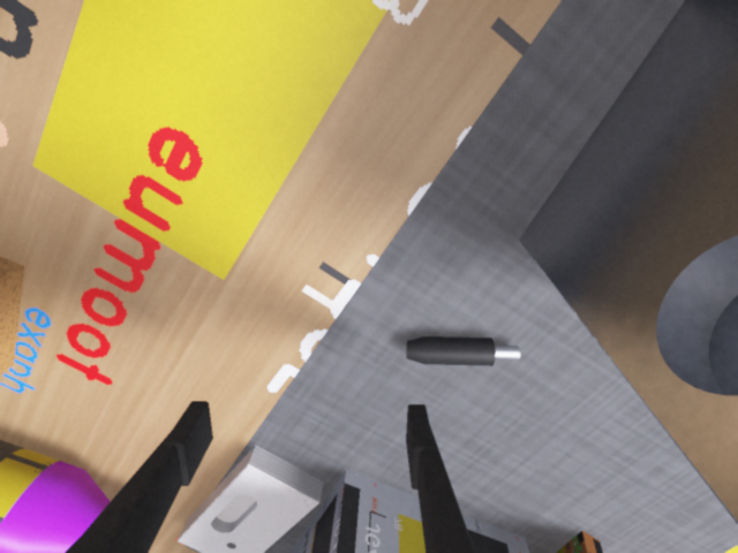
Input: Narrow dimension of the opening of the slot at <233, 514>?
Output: Roughly 0.5 inches.
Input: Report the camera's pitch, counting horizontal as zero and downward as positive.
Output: Roughly 64 deg.
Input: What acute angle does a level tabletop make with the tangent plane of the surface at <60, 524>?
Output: Roughly 68 deg.
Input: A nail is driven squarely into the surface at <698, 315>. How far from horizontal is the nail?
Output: Roughly 66 deg.
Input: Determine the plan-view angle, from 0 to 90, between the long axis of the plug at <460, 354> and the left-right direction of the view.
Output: Roughly 1 deg.
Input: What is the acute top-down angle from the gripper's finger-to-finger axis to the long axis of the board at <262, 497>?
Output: Roughly 54 deg.
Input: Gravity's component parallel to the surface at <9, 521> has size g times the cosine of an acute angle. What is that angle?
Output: Roughly 35 deg.
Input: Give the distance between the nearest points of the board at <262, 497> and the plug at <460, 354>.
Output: Roughly 3.6 inches.
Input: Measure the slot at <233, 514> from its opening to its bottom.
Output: Roughly 0.2 inches.
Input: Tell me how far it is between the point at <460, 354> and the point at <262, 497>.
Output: Roughly 4.9 inches.
